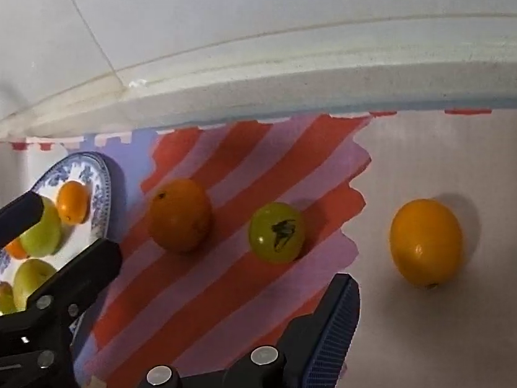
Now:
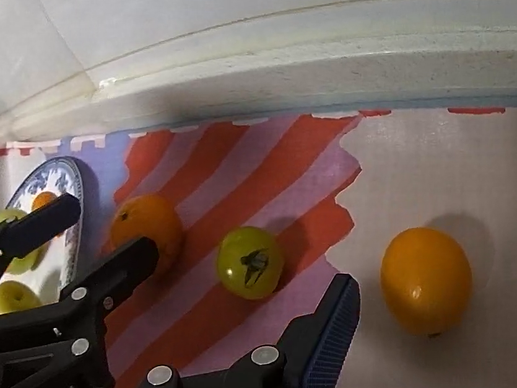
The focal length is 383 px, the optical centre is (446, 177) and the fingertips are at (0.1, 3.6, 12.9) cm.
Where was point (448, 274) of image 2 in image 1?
[444, 236]
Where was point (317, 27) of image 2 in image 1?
[333, 41]
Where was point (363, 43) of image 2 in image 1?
[373, 55]
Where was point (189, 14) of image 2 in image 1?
[217, 25]
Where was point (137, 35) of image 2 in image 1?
[167, 41]
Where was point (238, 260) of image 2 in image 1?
[269, 228]
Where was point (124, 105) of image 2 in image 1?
[152, 105]
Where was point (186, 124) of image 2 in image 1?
[214, 122]
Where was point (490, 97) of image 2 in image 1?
[479, 100]
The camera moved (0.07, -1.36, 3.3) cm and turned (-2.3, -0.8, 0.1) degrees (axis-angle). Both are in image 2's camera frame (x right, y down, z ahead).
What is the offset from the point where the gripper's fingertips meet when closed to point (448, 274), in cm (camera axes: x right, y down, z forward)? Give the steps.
Match in image 1: (444, 236)
Lens distortion: small
Without the rotation = (444, 236) rotated by (2.3, 0.8, -0.1) degrees = (449, 220)
Parallax in y = 220 - 274 = -54 px
Pixels from centre = 220 - 177 = 43 px
Depth = (focal length * move down - pixels from centre * move ahead) / parallax = (383 * (-1.36) - 43 * 3.3) / (-54) = (-520.88 - 141.9) / (-54) = -662.78 / (-54) = 12.3 cm
Right of the camera = (x - centre x) * depth / focal length = (448 - 446) * 12.3 / 383 = 0.1 cm
Down from the camera = (y - centre y) * depth / focal length = (274 - 177) * 12.3 / 383 = 3.1 cm
Offset = (right, down, depth) - fingertips = (0.1, 3.1, 12.3) - (0.1, 3.6, 12.9) = (0.0, -0.5, -0.6) cm
Between the fingers? yes
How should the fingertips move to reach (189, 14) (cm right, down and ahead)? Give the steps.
Match in image 1: (217, 25)
Lens distortion: too large to triangulate
Estimated depth ≈ 14.3 cm
Right of the camera ≈ -12.5 cm
Down from the camera ≈ -7.9 cm
Offset = (right, down, depth) - fingertips = (-12.5, -7.9, 14.3) - (0.1, 3.6, 12.9) = (-12.6, -11.5, 1.4) cm
Between the fingers? no
